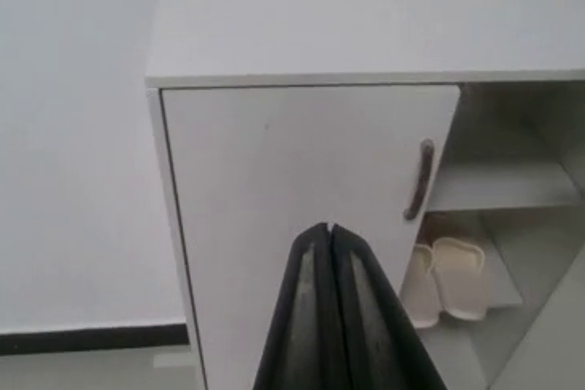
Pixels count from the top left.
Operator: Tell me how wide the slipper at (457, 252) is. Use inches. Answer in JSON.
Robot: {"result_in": 3}
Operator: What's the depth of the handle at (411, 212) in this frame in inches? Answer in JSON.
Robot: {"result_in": 20}
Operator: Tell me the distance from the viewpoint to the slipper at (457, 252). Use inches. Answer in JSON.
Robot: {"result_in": 32}
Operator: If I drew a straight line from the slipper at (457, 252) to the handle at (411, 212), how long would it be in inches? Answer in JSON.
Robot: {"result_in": 14}
